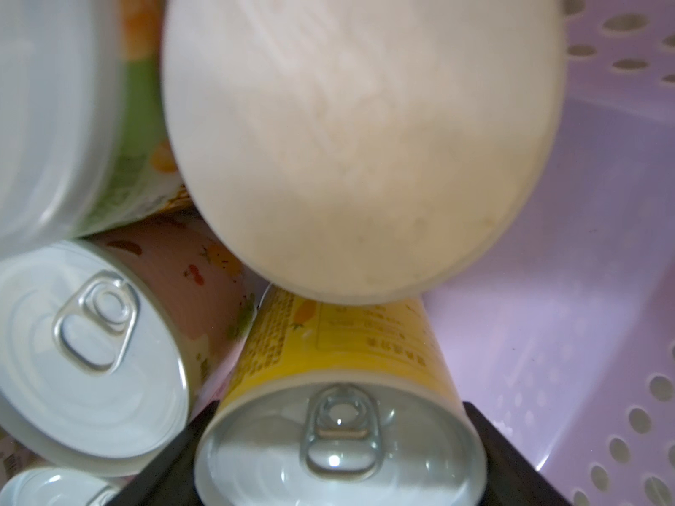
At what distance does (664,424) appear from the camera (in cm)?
10.6

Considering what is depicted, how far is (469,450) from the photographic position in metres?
0.064

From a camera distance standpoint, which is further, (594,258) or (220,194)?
(594,258)

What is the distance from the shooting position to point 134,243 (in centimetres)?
8.0

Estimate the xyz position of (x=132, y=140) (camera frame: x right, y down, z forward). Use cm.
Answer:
(-3.5, -1.8, 4.8)

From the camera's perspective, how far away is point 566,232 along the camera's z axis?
0.384 ft

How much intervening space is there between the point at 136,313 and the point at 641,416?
0.185 m

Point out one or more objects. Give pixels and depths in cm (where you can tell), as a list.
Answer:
- pale-lidded can [361,153]: 4.8 cm
- lavender basket [625,219]: 11.3 cm
- yellow can [339,350]

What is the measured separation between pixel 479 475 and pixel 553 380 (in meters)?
0.098

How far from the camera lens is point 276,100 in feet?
0.153

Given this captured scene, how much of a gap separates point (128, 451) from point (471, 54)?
136 millimetres

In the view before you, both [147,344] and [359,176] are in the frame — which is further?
[147,344]

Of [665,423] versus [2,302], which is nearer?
[2,302]

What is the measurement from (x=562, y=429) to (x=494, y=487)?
0.109 meters

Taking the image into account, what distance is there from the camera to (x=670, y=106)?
0.334 feet

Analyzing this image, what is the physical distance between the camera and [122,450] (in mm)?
94

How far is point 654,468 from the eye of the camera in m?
0.106

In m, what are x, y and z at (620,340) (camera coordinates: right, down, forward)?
(0.125, 0.036, 0.126)
